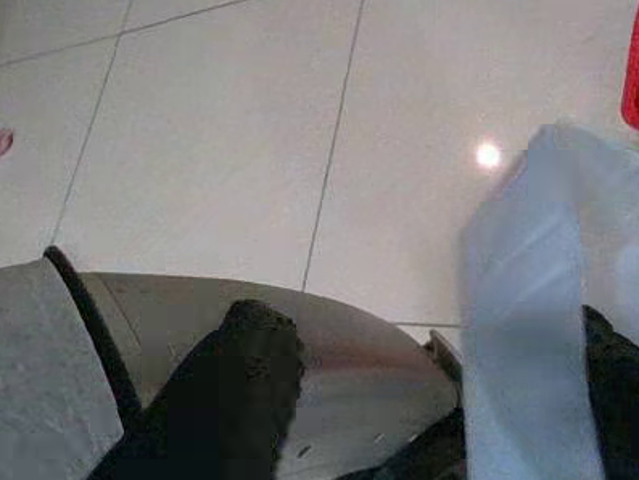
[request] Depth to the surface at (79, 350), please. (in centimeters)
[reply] 17.6 centimeters
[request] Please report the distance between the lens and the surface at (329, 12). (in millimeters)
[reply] 995 millimeters
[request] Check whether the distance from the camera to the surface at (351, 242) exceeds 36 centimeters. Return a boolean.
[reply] true
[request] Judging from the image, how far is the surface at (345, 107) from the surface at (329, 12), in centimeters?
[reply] 17.6 centimeters
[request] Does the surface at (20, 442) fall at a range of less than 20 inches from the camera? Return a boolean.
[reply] true
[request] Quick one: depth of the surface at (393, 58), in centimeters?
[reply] 90.7 centimeters
